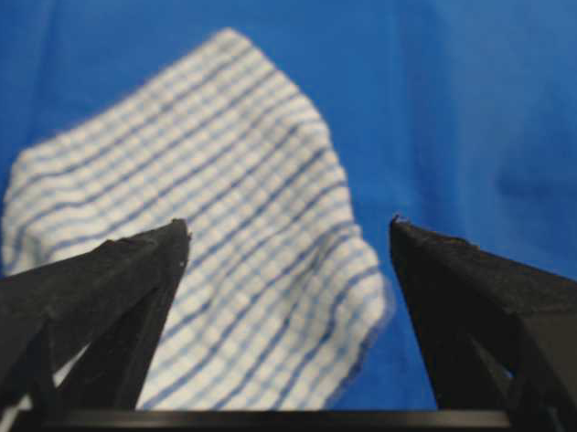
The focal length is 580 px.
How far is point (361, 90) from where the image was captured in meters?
0.443

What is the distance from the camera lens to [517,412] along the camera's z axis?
0.089 m

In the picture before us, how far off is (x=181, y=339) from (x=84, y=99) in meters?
0.197

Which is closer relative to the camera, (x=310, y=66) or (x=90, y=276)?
(x=90, y=276)

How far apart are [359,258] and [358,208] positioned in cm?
4.2

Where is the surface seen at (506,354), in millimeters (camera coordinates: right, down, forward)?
(34, 22, 92)

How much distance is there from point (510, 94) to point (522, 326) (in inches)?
15.27

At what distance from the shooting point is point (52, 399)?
92 millimetres

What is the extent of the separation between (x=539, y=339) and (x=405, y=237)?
0.198 ft

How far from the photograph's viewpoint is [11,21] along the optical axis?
452 millimetres

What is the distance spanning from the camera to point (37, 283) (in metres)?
0.108

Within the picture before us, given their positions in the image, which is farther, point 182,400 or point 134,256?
point 182,400

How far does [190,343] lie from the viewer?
36.6 cm

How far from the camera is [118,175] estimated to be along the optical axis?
0.412 metres

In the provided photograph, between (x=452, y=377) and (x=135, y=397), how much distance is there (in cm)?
7.0

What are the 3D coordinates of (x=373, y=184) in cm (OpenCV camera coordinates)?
(6.1, -2.3, 41.9)

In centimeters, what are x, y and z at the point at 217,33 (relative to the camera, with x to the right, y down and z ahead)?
(-5.8, -14.8, 46.8)

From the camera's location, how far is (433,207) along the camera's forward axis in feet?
1.352

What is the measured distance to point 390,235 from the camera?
6.39 inches

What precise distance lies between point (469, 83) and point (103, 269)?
0.385 metres
